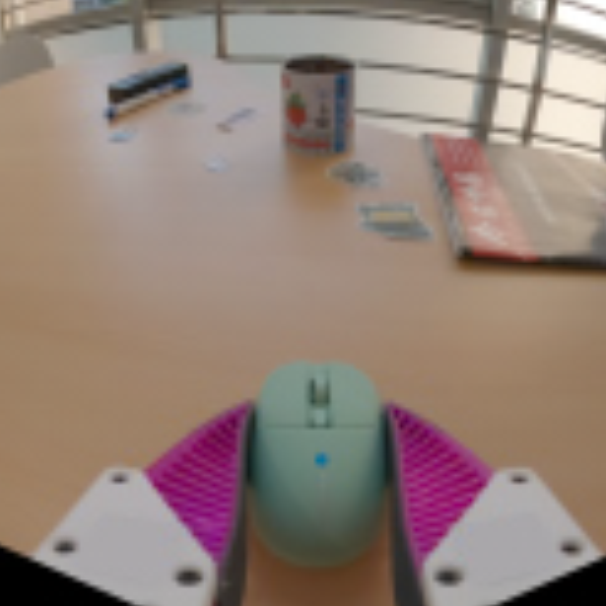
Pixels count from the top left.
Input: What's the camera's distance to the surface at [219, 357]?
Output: 23.7 cm.
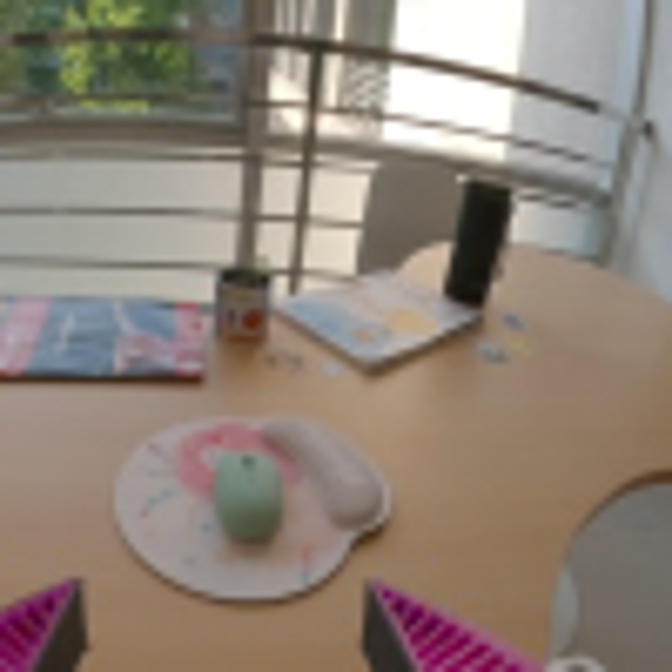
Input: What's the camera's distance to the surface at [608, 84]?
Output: 225.3 cm.
